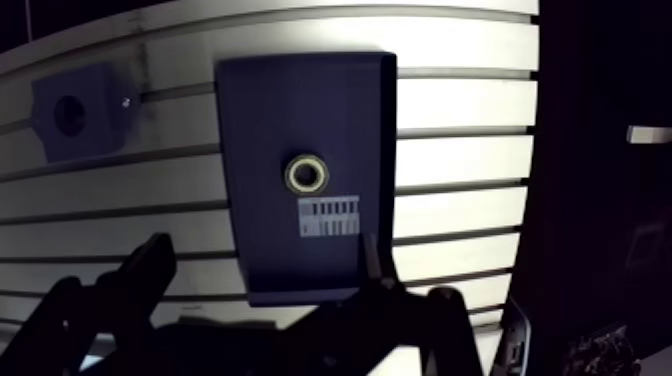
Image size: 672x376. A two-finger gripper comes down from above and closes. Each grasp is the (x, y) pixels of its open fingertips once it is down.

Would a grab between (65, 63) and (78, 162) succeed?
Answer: Yes

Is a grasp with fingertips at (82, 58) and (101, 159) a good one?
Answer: Yes

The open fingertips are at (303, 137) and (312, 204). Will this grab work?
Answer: Yes

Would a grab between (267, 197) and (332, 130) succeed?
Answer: Yes

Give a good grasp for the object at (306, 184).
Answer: [[272, 168], [340, 176]]

